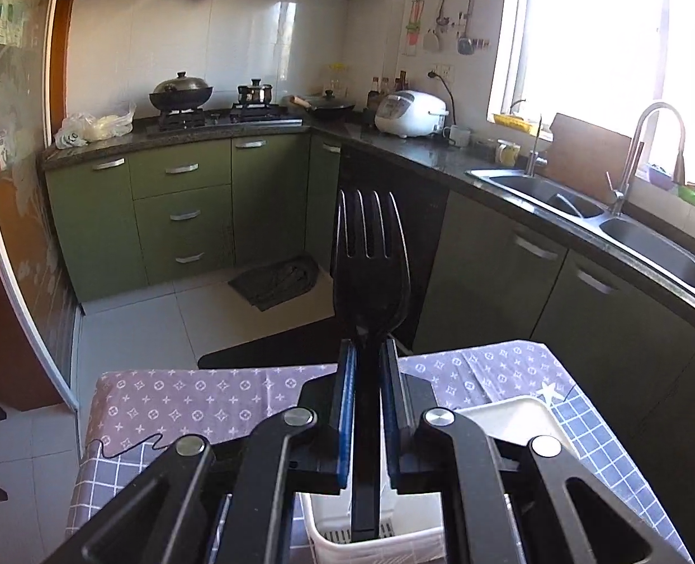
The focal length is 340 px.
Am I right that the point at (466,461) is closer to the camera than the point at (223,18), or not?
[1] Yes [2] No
1
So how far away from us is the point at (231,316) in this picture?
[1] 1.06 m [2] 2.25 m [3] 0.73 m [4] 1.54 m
4
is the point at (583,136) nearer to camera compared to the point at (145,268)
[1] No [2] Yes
2
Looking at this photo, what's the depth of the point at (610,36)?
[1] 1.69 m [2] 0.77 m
2
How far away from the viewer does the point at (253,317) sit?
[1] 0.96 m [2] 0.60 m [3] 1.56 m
3
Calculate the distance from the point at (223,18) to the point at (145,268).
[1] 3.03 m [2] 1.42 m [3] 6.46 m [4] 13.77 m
2
